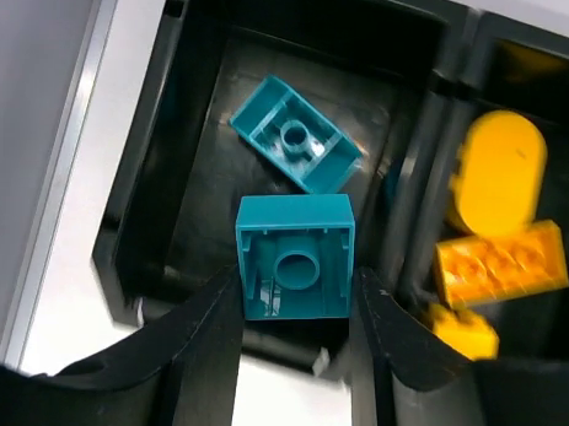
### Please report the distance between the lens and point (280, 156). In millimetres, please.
227 millimeters

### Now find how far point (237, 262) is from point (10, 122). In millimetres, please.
139 millimeters

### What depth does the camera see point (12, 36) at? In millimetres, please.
242 millimeters

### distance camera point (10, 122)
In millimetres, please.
255 millimeters

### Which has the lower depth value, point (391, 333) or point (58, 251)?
point (391, 333)

